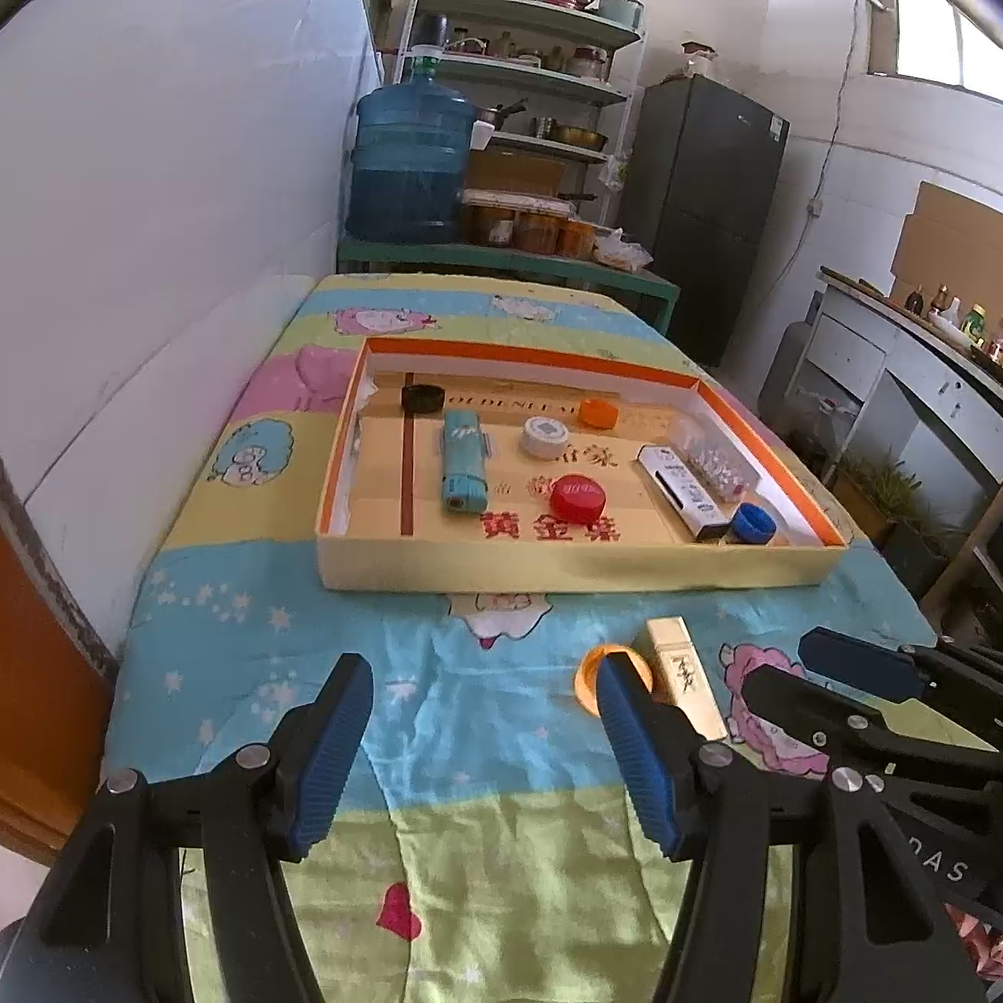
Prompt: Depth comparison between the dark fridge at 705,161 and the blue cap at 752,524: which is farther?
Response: The dark fridge is the farther one.

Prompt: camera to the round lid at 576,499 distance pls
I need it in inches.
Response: Estimated at 9.9in.

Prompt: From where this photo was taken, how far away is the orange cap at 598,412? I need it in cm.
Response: Close to 33.1cm.

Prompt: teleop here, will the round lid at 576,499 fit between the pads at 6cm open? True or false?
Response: true

